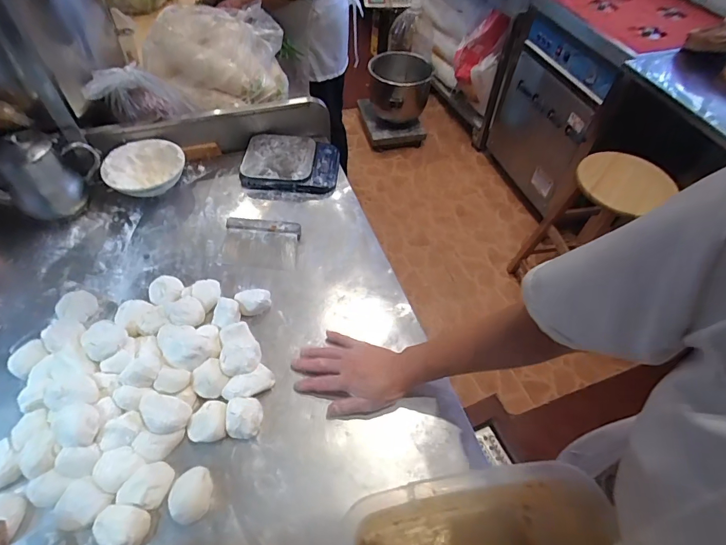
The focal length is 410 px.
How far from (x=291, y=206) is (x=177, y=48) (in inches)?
19.63

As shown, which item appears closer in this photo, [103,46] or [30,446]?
[30,446]

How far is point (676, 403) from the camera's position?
0.832 feet

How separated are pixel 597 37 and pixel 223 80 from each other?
4.260 feet

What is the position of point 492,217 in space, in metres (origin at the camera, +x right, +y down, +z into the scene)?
(0.617, -0.261, 1.935)

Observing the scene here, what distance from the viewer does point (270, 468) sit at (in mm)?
552

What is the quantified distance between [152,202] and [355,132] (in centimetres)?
161.0

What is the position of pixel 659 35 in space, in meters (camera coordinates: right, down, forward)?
(1.035, -0.828, 1.418)

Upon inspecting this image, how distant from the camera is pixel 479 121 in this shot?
2.22 m

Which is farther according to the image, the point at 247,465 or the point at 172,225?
the point at 172,225

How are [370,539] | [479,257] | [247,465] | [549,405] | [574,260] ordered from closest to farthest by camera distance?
[574,260], [370,539], [247,465], [549,405], [479,257]

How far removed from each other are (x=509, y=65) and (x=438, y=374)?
1943mm

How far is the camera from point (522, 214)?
6.389 ft

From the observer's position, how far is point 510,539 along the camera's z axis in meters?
0.51

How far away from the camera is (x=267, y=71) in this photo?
3.213ft

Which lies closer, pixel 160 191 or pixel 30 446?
pixel 30 446

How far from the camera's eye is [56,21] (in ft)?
2.48

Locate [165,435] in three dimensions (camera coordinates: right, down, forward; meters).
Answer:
(-0.269, 0.221, 0.551)

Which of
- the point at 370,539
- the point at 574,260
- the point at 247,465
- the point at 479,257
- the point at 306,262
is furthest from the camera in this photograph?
the point at 479,257

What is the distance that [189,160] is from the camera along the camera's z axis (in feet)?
3.00

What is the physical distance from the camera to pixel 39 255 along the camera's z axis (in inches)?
29.51

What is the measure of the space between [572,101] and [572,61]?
0.14 meters

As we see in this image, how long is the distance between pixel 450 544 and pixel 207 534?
1.001ft
